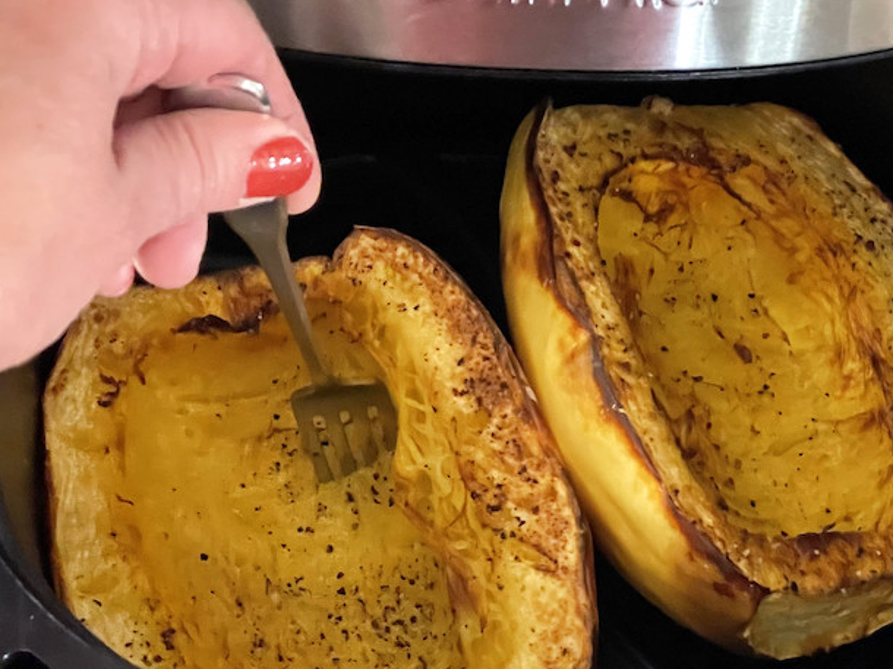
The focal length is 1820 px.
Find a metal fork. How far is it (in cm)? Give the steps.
Location: (330, 398)
Edges: (213, 78), (356, 467)
Span in pixels = √((356 - 213)² + (467 - 78)²) = 414 px
Real span ≈ 8.8 cm
Distance from the camera = focal length × real span / span in pixels = 1820 × 8.8 / 414 = 38.7 cm
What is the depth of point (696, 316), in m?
0.415
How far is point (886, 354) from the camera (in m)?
0.393
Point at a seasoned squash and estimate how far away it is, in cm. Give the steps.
Location: (742, 369)
Edges: (586, 109), (892, 617)
Span in pixels = √((892 - 586)² + (617 - 109)²) = 593 px
Real span ≈ 12.8 cm
Distance from the camera = focal length × real span / span in pixels = 1820 × 12.8 / 593 = 39.3 cm
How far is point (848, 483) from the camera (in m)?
0.389
